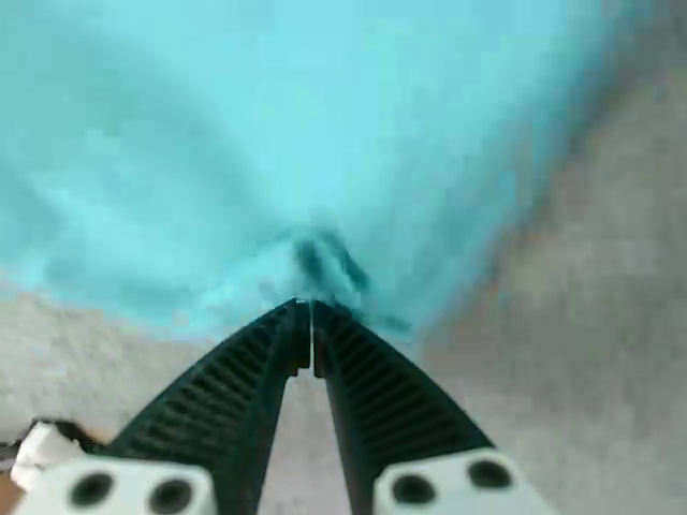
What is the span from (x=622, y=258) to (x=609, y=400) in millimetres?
57

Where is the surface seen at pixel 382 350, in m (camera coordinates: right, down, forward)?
(0.010, 0.023, 0.110)

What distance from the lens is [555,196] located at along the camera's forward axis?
0.11 metres

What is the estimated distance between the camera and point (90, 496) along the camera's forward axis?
7.4cm

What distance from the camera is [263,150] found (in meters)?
0.13

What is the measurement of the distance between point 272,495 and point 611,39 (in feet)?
0.77

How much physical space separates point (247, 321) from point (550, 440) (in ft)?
0.37

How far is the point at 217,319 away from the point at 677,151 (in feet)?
0.45

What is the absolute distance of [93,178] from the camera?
0.15m

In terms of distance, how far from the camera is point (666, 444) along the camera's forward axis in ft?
0.52

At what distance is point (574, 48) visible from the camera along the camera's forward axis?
0.09m

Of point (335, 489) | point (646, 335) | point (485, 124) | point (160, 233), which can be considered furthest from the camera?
point (335, 489)

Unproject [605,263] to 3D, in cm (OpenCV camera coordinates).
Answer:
(6.7, 0.3, 12.3)

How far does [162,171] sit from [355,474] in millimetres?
102

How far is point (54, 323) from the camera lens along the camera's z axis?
0.634ft

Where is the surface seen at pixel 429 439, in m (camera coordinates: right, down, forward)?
(0.016, 0.033, 0.085)

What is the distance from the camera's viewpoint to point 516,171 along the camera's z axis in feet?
0.37

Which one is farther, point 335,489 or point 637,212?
point 335,489

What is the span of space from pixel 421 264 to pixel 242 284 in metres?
0.06

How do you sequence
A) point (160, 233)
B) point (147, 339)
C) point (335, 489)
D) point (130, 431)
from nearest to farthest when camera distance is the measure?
point (130, 431), point (160, 233), point (147, 339), point (335, 489)

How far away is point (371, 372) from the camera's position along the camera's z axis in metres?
0.10

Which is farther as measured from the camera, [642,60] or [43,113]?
[43,113]

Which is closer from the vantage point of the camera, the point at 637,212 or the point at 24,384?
the point at 637,212
